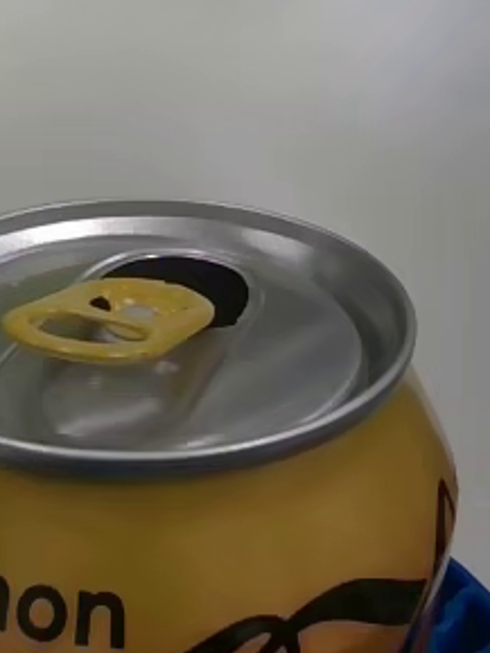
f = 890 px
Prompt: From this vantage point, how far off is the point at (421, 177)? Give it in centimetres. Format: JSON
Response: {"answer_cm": 43}

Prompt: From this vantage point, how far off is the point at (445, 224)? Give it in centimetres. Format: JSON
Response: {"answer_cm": 42}

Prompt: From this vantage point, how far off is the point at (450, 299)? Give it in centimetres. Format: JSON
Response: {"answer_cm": 39}

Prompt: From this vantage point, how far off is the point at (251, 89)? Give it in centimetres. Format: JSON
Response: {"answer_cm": 43}

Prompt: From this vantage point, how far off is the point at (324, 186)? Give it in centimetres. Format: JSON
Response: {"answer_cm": 41}

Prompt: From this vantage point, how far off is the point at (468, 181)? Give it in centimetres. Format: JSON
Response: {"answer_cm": 44}

